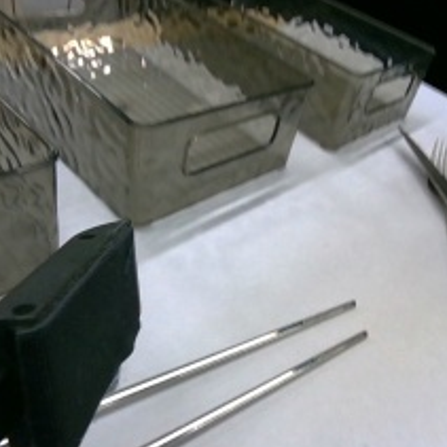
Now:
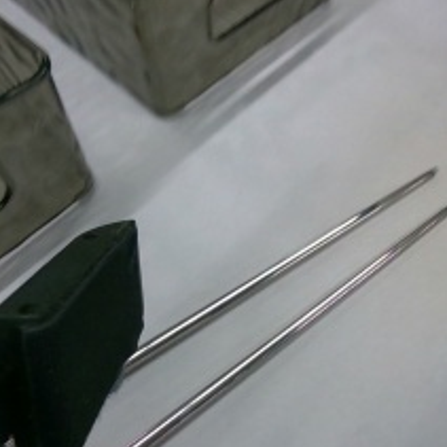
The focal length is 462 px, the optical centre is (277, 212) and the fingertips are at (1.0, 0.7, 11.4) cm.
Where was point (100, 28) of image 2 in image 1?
[98, 151]
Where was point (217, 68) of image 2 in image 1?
[184, 198]
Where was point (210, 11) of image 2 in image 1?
[187, 151]
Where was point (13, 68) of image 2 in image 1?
[22, 164]
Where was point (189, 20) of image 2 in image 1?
[169, 154]
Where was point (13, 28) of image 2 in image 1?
[35, 131]
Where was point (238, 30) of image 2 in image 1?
[206, 172]
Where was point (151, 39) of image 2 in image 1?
[137, 162]
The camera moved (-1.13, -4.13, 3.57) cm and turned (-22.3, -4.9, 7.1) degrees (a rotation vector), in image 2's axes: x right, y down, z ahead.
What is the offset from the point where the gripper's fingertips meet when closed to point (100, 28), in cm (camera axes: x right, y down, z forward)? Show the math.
In image 1: (98, 151)
Lens distortion: small
With the camera's turn undone = (98, 151) rotated by (22.3, 4.9, -7.1) degrees = (104, -23)
Parallax in y = -23 - 28 = -51 px
Pixels from centre = -23 - 212 = -235 px
Depth = (focal length × move down - pixels from centre × move ahead) / parallax = (462 × (-4.13) - (-235) × 3.57) / (-51) = (-1908.06 - (-838.95)) / (-51) = -1069.11 / (-51) = 21.0 cm
Right of the camera = (x - centre x) × depth / focal length = (100 - 277) × 21.0 / 462 = -8.0 cm
Down from the camera = (y - centre y) × depth / focal length = (28 - 212) × 21.0 / 462 = -8.4 cm
Offset = (right, down, depth) - fingertips = (-8.0, -8.4, 21.0) - (1.0, 0.7, 11.4) = (-9.0, -9.1, 9.6) cm
If I closed now, would that point be between the fingertips? no
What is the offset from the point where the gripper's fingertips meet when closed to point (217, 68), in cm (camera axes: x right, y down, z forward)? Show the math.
In image 1: (184, 198)
Lens distortion: small
With the camera's turn undone = (184, 198) rotated by (22.3, 4.9, -7.1) degrees = (206, 19)
Parallax in y = 19 - 68 = -49 px
Pixels from centre = 19 - 212 = -193 px
Depth = (focal length × move down - pixels from centre × move ahead) / parallax = (462 × (-4.13) - (-193) × 3.57) / (-49) = (-1908.06 - (-689.01)) / (-49) = -1219.05 / (-49) = 24.9 cm
Right of the camera = (x - centre x) × depth / focal length = (217 - 277) × 24.9 / 462 = -3.2 cm
Down from the camera = (y - centre y) × depth / focal length = (68 - 212) × 24.9 / 462 = -7.8 cm
Offset = (right, down, depth) - fingertips = (-3.2, -7.8, 24.9) - (1.0, 0.7, 11.4) = (-4.2, -8.5, 13.5) cm
If I closed now, would that point be between the fingertips? no
